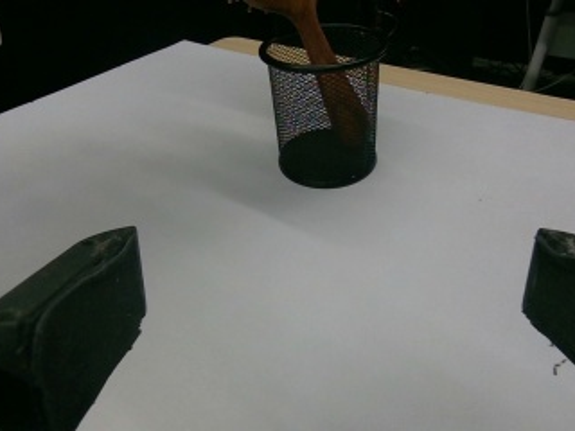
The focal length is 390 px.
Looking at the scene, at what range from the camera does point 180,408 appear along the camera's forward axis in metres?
0.190

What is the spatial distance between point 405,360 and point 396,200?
126 millimetres

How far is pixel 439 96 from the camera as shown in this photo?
1.326ft

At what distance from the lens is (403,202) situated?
286mm

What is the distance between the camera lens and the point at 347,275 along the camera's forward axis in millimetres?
240

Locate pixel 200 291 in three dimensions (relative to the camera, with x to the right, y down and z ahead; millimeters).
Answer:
(-53, 47, 242)

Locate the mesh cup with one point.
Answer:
(326,115)

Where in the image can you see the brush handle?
(324, 61)

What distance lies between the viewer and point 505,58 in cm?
167.8

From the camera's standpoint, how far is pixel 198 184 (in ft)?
1.071

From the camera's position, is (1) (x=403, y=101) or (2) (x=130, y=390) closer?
(2) (x=130, y=390)

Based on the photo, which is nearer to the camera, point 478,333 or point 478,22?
point 478,333

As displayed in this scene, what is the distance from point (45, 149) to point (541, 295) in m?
0.436

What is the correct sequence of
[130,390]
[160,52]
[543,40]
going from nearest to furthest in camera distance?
[130,390]
[160,52]
[543,40]

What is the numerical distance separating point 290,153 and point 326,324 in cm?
14.0

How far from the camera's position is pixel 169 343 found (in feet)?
0.712

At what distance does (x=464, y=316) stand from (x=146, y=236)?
0.216 m

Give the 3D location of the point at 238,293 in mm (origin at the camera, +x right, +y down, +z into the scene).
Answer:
(-30, 47, 238)

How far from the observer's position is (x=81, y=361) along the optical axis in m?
0.063
